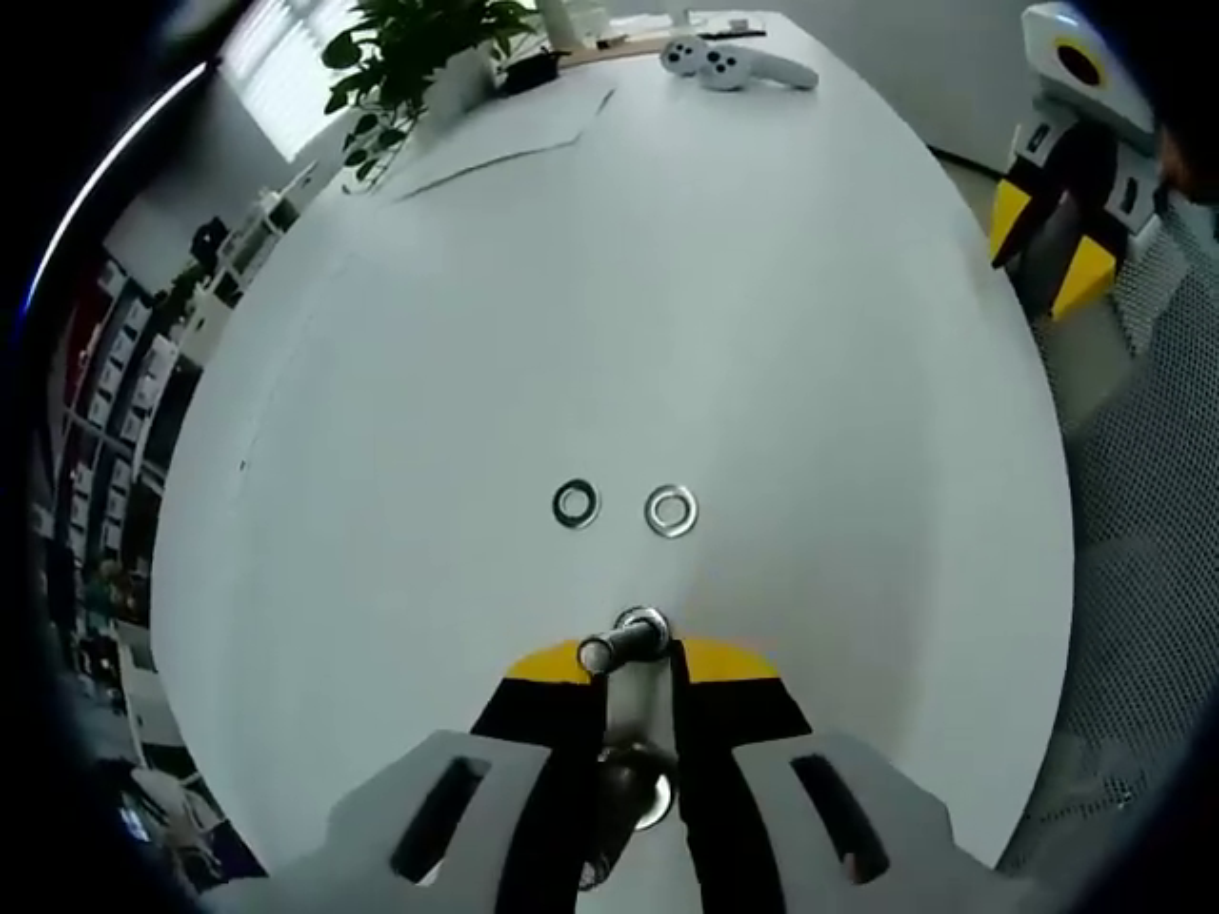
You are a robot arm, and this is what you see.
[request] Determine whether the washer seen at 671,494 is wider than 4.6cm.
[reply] no
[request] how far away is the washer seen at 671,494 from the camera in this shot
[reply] about 151mm
